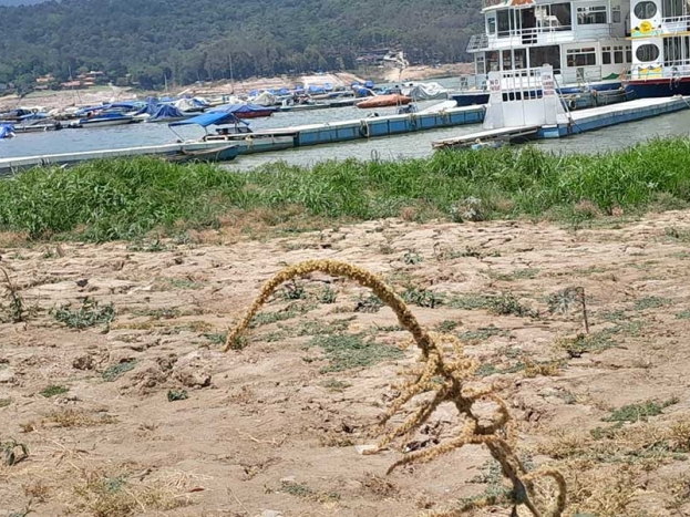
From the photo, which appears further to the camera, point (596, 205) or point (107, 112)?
point (107, 112)

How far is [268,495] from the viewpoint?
4851 mm

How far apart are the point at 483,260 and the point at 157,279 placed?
124 inches

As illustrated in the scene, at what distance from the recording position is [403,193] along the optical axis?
14.0m

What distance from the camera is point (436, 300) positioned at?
831 centimetres

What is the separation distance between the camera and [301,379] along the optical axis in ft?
21.7

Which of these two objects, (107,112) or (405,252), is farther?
(107,112)

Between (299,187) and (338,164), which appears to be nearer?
(299,187)

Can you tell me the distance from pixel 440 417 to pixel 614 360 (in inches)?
58.0

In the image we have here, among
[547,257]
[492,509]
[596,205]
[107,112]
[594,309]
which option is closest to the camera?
[492,509]

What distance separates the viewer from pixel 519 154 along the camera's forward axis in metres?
15.4

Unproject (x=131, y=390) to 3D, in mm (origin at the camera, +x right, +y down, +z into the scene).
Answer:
(-1397, 861, 6728)

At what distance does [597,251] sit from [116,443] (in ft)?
18.6

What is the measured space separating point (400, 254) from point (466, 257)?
0.77 meters

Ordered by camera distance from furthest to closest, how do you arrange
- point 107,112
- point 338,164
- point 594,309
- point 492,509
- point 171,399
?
point 107,112, point 338,164, point 594,309, point 171,399, point 492,509

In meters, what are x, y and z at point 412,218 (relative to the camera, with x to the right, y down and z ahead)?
(0.82, -0.49, 12.53)

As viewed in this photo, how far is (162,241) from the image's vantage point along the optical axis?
1209cm

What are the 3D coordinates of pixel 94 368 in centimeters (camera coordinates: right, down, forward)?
(-177, 77, 727)

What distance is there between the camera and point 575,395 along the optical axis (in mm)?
5862

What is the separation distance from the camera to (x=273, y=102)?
74.7 metres

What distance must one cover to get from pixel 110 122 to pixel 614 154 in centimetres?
5825

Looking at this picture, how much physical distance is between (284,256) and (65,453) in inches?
216

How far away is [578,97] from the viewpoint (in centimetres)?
4061
